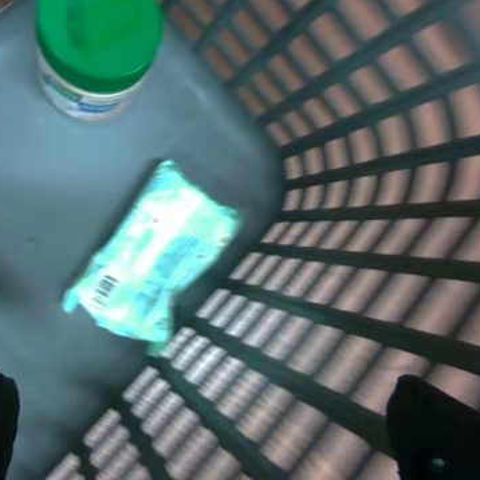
**Question:** Right or left — which way should the gripper go to back away from the green cap near x=98, y=31?
(a) right (b) left
**Answer:** a

**Question:** To bring the teal pouch near x=173, y=236 to the green cap near x=98, y=31, should the robot move it toward the left or the right side of the image?
(a) left (b) right
**Answer:** a

**Question:** Which direction in the image, down or up, should the teal pouch near x=173, y=236 be moved toward the green cap near x=98, y=31?
(a) down (b) up
**Answer:** b

**Question:** Would advancing the gripper 100 millimeters along its pointing direction carry the fingertips beyond the point level with the green cap near x=98, y=31?
(a) No (b) Yes
**Answer:** a

